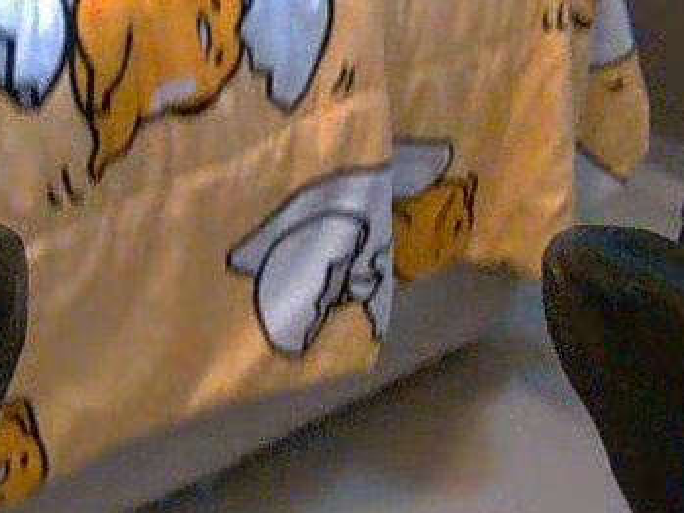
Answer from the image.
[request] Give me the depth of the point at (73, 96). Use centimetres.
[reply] About 50.3 centimetres.
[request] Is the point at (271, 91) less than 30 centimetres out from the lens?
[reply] no
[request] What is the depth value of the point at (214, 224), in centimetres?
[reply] 61.5 centimetres.
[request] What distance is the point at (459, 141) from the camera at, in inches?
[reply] 30.5 inches from the camera.
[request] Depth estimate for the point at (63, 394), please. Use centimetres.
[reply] The camera is 60.1 centimetres from the point at (63, 394).
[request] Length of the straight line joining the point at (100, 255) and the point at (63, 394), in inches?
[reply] Approximately 4.7 inches.
